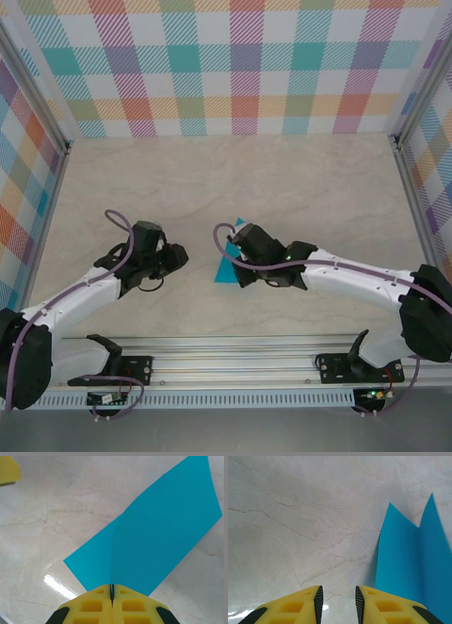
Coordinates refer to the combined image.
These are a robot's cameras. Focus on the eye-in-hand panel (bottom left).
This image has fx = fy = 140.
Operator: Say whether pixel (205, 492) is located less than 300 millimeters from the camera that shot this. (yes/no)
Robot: Yes.
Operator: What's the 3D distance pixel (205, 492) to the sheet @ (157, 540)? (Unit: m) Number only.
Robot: 0.097
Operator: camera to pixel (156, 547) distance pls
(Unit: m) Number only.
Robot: 0.181
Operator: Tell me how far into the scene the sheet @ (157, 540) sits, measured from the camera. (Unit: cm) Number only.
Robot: 18.2
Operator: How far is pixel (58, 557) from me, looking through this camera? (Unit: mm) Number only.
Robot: 208
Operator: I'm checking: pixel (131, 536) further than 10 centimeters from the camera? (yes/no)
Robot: Yes.
